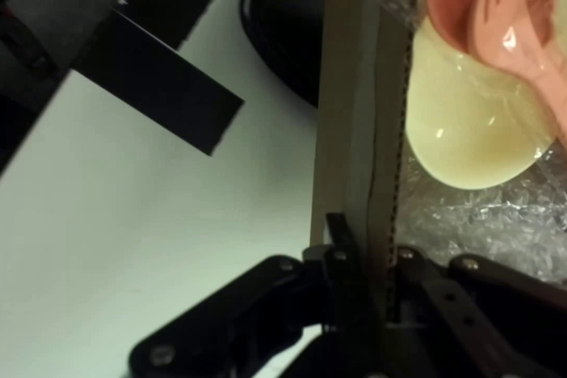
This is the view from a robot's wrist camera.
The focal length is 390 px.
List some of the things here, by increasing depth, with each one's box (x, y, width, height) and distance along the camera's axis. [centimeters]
- black rectangular strip: [74, 11, 169, 144]; 26.4 cm
- black plastic object: [240, 0, 84, 107]; 28.7 cm

